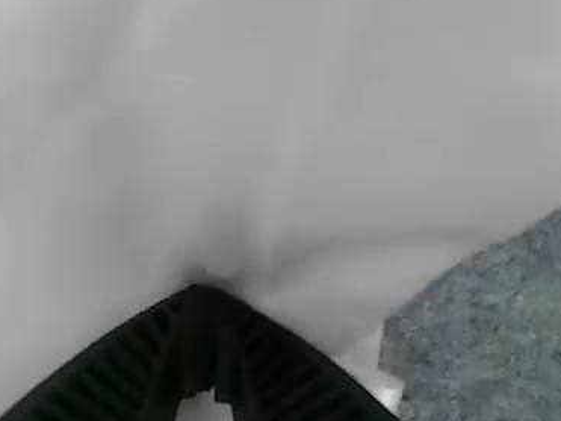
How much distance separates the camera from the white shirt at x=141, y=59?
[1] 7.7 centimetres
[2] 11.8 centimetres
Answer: [2]
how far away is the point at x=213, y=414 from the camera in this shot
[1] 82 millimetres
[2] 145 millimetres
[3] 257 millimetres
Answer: [2]
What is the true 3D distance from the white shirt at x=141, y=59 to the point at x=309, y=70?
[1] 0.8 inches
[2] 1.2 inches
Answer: [2]
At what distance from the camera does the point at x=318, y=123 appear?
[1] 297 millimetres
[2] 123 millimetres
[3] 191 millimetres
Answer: [2]
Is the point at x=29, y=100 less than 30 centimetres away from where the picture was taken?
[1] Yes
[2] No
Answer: [1]
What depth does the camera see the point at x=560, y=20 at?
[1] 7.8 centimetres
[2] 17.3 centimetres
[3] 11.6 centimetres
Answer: [3]
